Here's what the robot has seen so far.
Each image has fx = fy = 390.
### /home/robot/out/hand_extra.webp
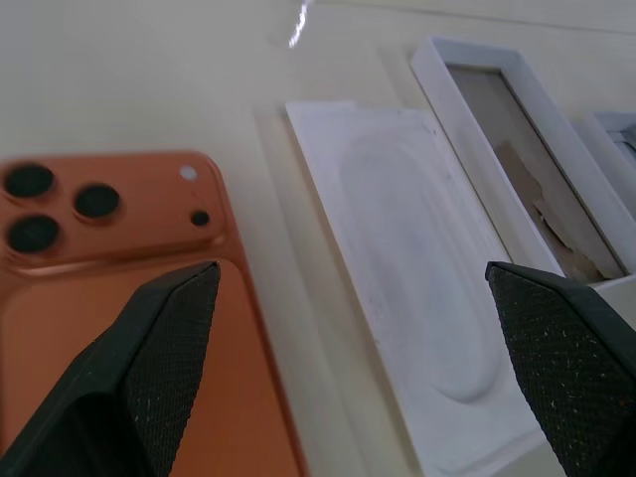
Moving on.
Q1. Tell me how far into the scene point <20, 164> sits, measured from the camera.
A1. 0.131 m

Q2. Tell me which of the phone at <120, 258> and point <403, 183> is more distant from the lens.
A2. Point <403, 183>

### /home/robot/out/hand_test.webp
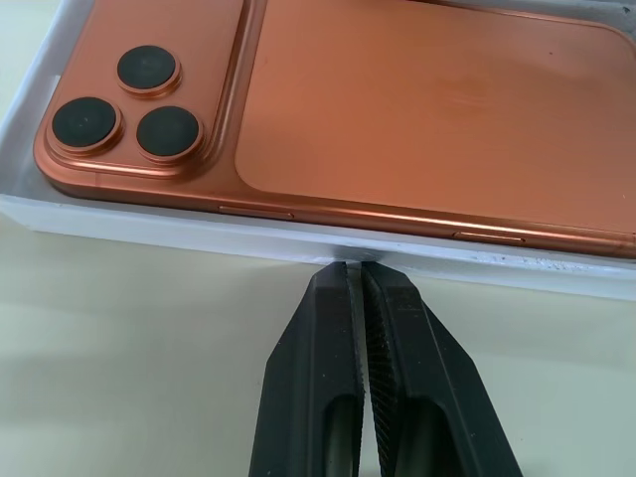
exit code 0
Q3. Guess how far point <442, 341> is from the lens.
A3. 0.066 m

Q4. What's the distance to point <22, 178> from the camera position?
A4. 0.095 m

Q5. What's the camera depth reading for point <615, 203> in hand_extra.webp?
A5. 0.269 m

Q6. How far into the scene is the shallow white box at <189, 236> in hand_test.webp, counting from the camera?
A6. 0.095 m

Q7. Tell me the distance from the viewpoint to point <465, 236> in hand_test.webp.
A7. 0.087 m

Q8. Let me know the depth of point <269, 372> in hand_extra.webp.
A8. 0.138 m

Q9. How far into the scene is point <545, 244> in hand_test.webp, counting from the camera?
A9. 0.087 m

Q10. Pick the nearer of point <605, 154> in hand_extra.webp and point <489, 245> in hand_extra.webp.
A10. Point <489, 245> in hand_extra.webp

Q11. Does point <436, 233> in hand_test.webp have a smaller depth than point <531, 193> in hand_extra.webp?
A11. Yep

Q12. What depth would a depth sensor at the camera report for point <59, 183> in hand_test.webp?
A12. 0.085 m

